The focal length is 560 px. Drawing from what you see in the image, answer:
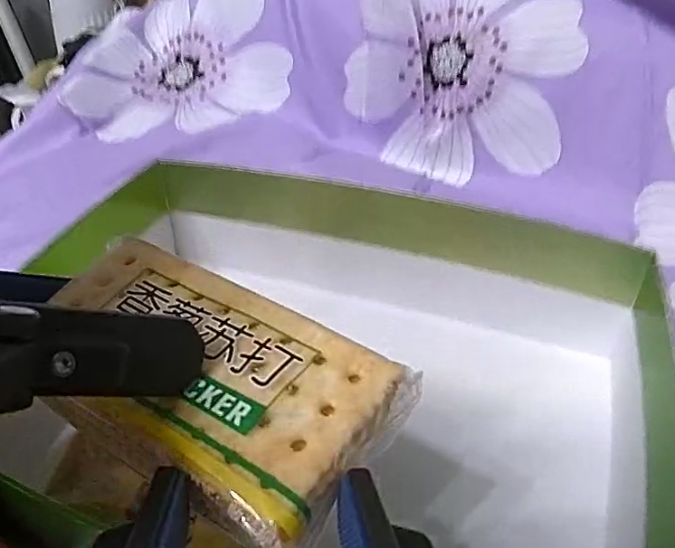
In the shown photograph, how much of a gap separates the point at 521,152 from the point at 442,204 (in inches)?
8.63

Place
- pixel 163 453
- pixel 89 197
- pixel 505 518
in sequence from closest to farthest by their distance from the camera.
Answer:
1. pixel 163 453
2. pixel 505 518
3. pixel 89 197

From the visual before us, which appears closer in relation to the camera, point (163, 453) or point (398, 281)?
point (163, 453)

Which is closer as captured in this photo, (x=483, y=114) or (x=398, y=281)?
(x=398, y=281)

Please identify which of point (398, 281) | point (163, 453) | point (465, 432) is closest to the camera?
point (163, 453)

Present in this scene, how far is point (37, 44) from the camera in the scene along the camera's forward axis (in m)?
1.252

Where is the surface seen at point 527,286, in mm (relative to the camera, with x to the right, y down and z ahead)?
(95, 4, 267)

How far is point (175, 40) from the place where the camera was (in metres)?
0.566

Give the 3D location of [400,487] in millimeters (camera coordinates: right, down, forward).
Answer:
(27, 85, 212)

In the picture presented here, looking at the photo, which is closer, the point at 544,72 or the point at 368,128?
the point at 544,72

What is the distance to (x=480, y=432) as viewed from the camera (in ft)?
0.774

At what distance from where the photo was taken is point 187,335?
0.122m

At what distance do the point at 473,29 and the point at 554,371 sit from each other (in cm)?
30.1

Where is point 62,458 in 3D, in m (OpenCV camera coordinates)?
(-0.113, 0.075, 0.201)

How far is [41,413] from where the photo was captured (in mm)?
230

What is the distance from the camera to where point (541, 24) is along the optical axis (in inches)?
15.85

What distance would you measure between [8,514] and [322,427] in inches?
4.64

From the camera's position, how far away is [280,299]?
30.7 cm

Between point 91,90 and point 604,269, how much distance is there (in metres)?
0.498

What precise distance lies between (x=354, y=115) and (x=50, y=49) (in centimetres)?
114.8

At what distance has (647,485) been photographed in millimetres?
168

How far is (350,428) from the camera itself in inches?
4.55

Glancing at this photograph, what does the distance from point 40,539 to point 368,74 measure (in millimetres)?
443
